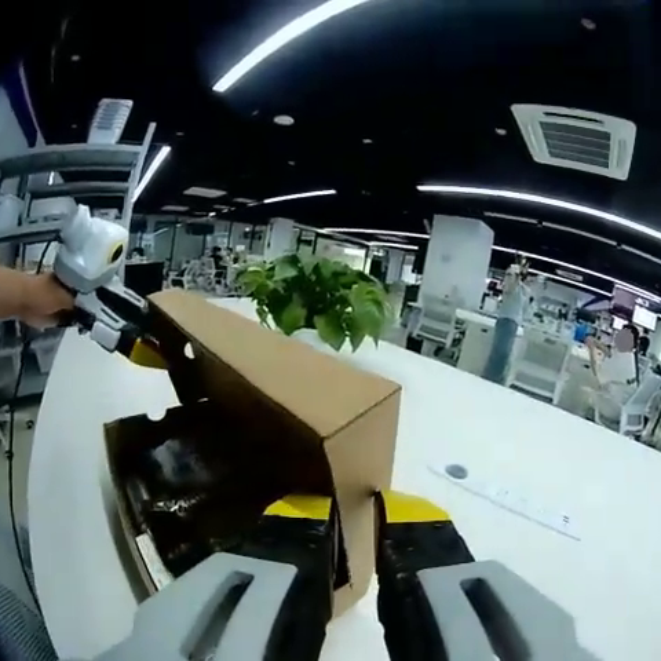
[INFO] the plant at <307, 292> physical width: 0.16 metres
